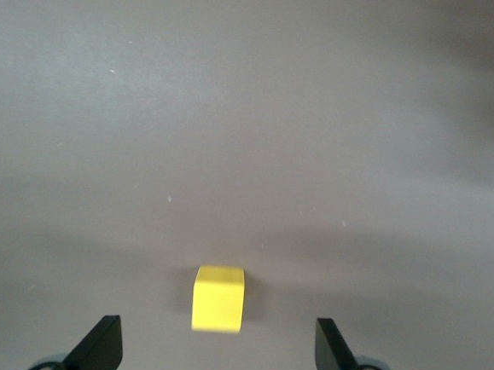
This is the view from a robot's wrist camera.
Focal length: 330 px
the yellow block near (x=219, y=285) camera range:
31.9 cm
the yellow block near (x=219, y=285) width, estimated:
4.8 cm
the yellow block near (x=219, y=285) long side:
6.8 cm
